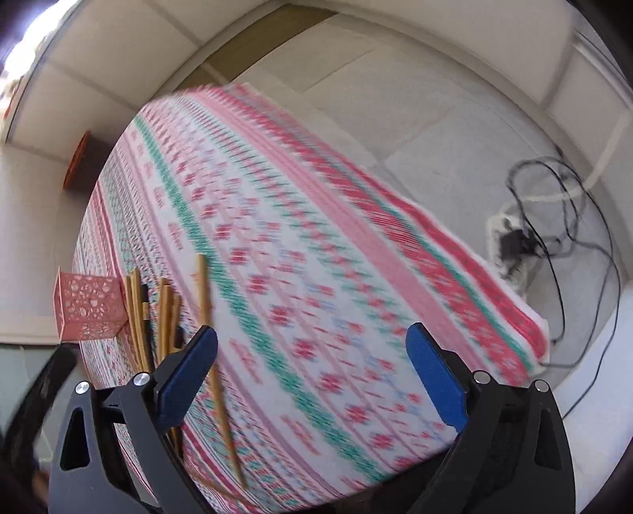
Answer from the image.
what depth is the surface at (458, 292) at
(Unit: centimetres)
Estimated at 13.4 cm.

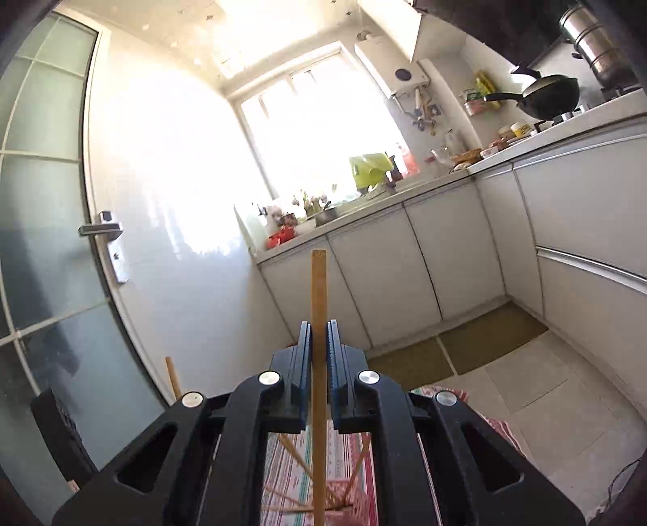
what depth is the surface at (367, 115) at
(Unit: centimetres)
Estimated at 160.4 cm.

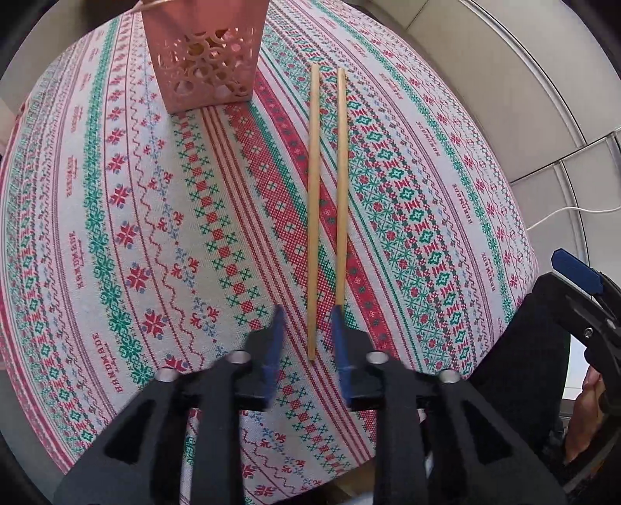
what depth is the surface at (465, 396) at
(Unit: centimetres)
Estimated at 5.4 cm.

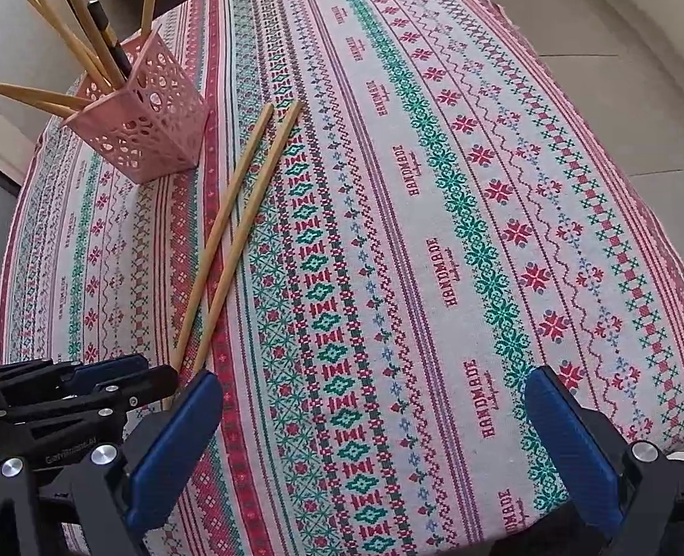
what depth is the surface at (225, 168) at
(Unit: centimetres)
Estimated at 27.7 cm.

